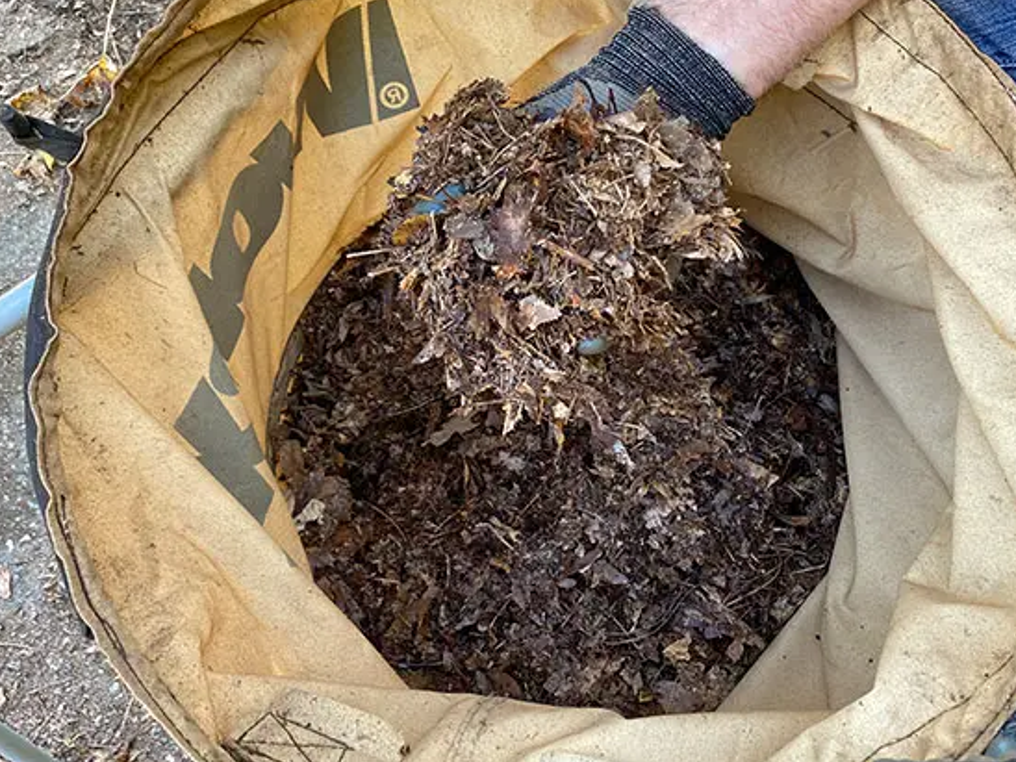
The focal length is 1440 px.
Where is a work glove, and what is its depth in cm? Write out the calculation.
Location: (655, 71)
Edges: (533, 99), (755, 102)
Size in the image = √((755 − 533)² + (102 − 99)²) = 222 px
Actual size ≈ 11.0 cm
Distance = focal length × actual size / size in the image = 1440 × 11.0 / 222 = 71.4 cm
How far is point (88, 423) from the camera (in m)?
0.666
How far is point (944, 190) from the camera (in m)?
0.680
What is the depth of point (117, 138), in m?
0.691
